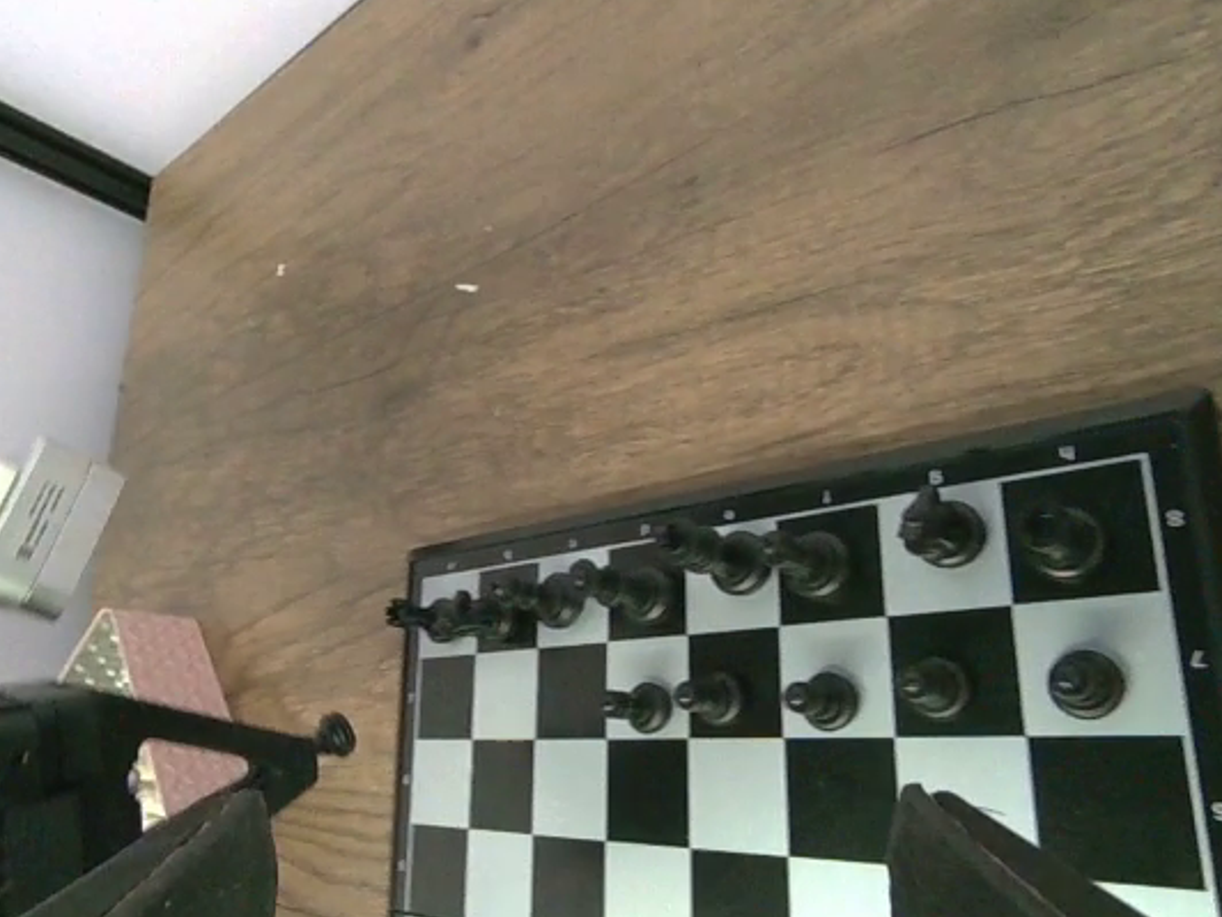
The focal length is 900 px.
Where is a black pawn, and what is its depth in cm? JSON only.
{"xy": [1087, 686], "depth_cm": 20.0}
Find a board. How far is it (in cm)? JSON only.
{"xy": [623, 904], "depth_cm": 27.4}
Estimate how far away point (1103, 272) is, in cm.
23.7
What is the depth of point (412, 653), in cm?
36.3
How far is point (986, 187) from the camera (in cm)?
26.3
